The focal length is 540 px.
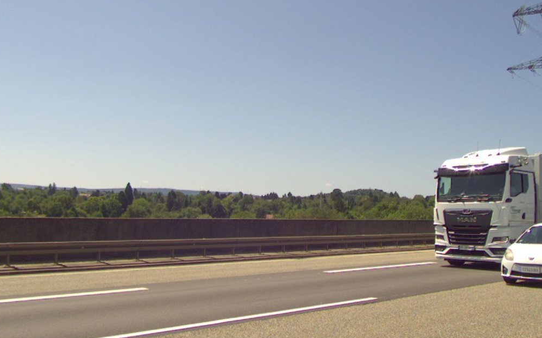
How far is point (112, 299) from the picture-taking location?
9.43 metres

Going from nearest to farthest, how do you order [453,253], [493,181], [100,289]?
1. [100,289]
2. [453,253]
3. [493,181]

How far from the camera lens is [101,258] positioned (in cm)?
1668

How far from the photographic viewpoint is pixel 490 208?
16579mm

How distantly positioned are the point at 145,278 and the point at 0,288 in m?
3.39

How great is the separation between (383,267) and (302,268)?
2.55m

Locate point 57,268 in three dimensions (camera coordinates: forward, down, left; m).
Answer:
(14.22, 2.61, 5.85)

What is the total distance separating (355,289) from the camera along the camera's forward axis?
37.4ft

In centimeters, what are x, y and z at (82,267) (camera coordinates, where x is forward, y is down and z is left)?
(1453, 265, 527)

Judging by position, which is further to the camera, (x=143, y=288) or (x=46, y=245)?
(x=46, y=245)

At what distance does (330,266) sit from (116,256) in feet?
22.8

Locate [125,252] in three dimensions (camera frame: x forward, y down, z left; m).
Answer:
(17.26, 2.66, 4.79)

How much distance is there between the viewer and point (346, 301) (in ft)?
33.0

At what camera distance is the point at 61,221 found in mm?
15852

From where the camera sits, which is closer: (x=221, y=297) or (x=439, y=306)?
(x=439, y=306)

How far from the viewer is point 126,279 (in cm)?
1251

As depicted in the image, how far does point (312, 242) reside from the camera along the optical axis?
21.9 metres

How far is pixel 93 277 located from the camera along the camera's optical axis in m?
12.9

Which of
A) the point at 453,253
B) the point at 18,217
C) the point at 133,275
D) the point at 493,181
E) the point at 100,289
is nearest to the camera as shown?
the point at 100,289

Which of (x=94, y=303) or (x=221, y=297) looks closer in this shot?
(x=94, y=303)

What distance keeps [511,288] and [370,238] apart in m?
13.4

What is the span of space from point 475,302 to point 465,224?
27.9 feet

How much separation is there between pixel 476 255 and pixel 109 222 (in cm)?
1159
